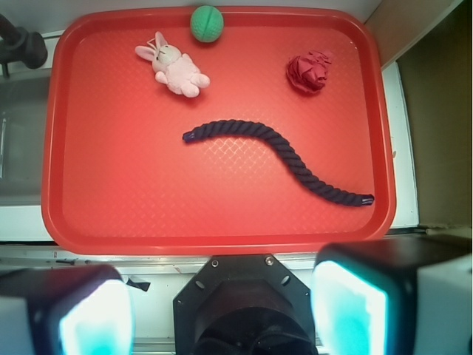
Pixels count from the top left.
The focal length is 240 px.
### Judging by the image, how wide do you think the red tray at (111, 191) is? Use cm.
Best guess: 25.7cm.

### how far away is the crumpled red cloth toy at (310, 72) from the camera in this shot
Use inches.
That's 10.2in.

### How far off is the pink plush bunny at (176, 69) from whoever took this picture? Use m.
Estimated at 0.264m.

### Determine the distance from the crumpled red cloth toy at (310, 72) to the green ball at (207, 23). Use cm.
13.0cm

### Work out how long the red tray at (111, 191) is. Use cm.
40.7cm, roughly.

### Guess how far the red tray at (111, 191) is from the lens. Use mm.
Around 282mm.

